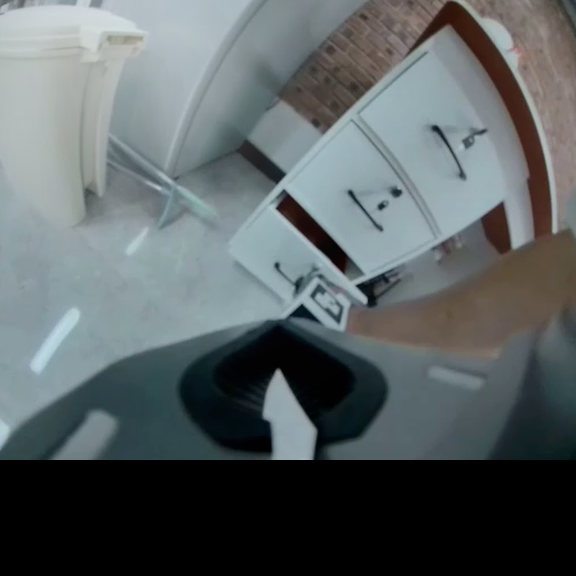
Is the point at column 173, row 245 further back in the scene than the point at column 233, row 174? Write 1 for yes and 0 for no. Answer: 0
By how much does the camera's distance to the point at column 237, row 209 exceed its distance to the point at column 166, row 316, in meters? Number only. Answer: 0.317
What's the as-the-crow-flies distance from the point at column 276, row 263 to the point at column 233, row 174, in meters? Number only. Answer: 0.516
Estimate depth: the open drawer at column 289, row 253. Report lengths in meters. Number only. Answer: 0.343
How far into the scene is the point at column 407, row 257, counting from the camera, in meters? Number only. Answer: 0.346
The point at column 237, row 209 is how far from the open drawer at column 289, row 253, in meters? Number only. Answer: 0.355
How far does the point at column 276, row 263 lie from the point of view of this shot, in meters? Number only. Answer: 0.365
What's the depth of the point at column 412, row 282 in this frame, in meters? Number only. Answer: 0.799
